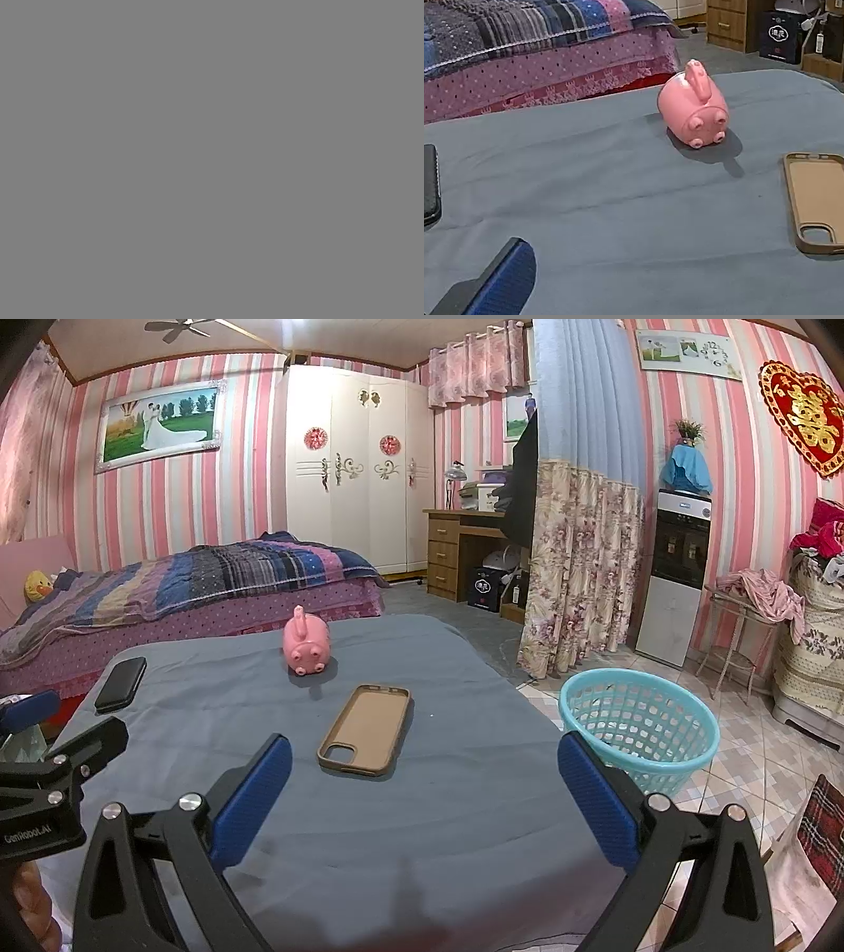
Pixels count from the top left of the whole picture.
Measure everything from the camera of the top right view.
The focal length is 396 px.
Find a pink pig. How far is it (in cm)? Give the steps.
Pixel: (693, 107)
Opposite edges: (671, 76), (716, 144)
Span in pixels = √((716 - 671)² + (144 - 76)²) = 82 px
True span ≈ 9.6 cm
Depth = focal length × true span / span in pixels = 396 × 9.6 / 82 = 46.4 cm
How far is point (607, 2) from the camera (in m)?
1.35
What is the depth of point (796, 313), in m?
0.26
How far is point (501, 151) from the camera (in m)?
0.45
